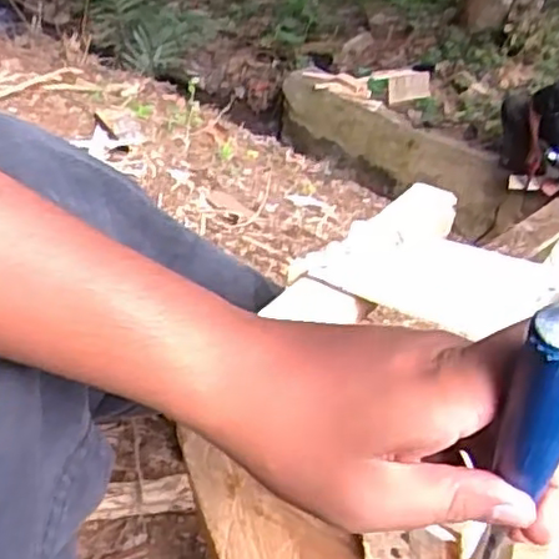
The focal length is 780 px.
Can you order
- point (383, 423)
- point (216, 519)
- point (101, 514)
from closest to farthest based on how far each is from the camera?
point (383, 423)
point (216, 519)
point (101, 514)

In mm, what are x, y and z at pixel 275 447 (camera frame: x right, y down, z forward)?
(-2, 59, 275)

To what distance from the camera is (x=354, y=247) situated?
1.818 feet

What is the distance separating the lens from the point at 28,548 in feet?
0.988

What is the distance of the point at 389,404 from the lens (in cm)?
26.9

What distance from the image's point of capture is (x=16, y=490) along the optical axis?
0.301 metres

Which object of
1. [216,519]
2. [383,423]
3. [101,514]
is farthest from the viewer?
[101,514]

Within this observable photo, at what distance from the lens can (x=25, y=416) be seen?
0.315 meters

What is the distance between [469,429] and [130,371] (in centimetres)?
12.0

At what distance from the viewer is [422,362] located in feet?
0.901

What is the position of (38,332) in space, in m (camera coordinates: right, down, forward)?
(-0.084, 0.018, 0.270)

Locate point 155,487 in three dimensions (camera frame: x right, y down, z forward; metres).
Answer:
(-0.107, 0.179, 0.669)

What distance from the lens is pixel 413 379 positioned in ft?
0.889

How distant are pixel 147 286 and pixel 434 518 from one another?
133 mm

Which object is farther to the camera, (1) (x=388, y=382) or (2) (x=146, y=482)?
(2) (x=146, y=482)

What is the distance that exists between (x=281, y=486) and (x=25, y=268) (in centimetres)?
11.8

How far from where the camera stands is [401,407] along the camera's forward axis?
0.882ft

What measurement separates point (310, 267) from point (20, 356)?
0.266m

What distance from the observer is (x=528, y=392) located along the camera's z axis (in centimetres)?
25.0

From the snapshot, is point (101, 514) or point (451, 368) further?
point (101, 514)

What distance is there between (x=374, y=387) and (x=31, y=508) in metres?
0.145

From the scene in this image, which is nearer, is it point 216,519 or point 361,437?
point 361,437

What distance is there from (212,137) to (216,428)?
7.045ft
